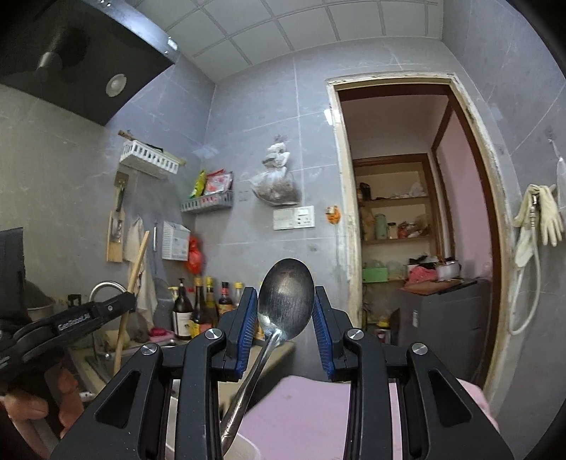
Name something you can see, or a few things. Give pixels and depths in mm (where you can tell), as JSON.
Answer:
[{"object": "metal spoon", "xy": [286, 297], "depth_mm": 108}, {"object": "chopstick", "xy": [136, 268]}, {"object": "pink cloth", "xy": [311, 418], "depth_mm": 308}]

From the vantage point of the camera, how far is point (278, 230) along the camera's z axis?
35.00 inches

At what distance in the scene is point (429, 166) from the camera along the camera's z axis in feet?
5.55

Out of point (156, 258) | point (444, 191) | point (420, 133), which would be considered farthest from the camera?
point (420, 133)

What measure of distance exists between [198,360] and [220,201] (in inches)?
35.46

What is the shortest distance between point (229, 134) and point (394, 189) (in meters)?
1.67

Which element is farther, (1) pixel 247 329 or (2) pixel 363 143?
(2) pixel 363 143

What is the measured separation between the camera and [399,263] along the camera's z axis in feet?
6.01

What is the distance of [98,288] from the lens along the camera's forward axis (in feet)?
1.46

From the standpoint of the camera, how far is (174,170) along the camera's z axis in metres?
0.81

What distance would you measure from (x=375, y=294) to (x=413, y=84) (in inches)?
69.65

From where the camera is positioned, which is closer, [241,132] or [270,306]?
[270,306]

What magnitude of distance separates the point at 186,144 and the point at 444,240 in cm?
212.1

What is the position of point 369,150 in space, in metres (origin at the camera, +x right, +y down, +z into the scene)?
(0.892, -0.863, 1.953)

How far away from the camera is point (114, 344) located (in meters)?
0.50

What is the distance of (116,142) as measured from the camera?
62.8 centimetres

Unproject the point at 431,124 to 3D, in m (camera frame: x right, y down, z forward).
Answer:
(1.356, -1.006, 1.419)

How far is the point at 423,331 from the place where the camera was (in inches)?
35.15
